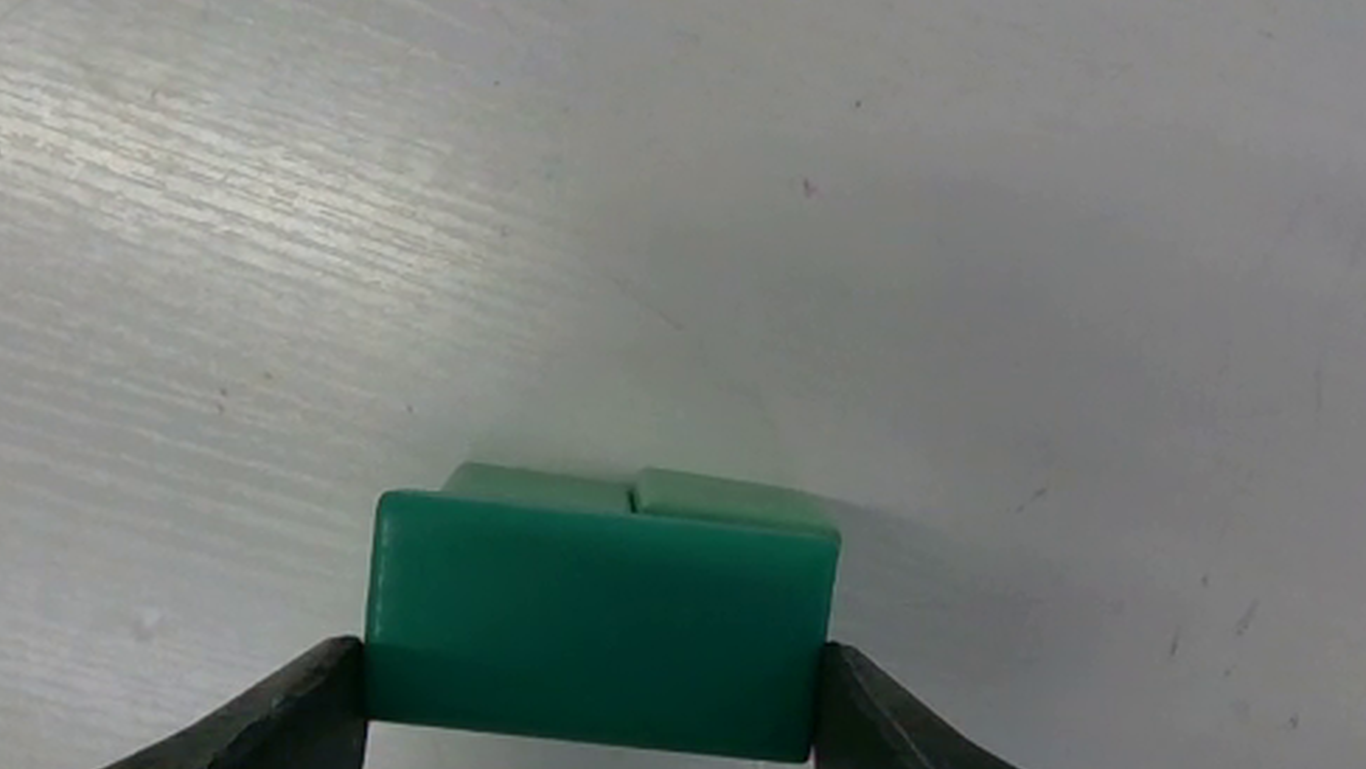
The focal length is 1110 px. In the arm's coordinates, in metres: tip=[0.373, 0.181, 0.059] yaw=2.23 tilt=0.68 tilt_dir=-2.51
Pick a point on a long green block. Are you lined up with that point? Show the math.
Long green block: at (534, 613)
Where the gripper would land if it went straight down: (587, 669)
Offset right in the image: about -0.006 m
Offset up in the image: about 0.010 m
Image right, in the arm's axes = (cos(yaw), sin(yaw)) = (cos(2.23), sin(2.23)) = (-0.612, 0.790)
Image up, in the arm's axes = (-sin(yaw), cos(yaw)) = (-0.790, -0.612)
Move = offset right * image right + offset up * image up = -0.006 * (-0.612, 0.790) + 0.010 * (-0.790, -0.612) = (-0.004, -0.011) m
Target = tip + move = (0.373, 0.181) + (-0.004, -0.011) = (0.369, 0.170) m
Distance to move = sqrt((-0.004)^2 + (-0.011)^2) = 0.012 m
Lined up (within 0.02 m)? 0.012 < 0.02, so yes
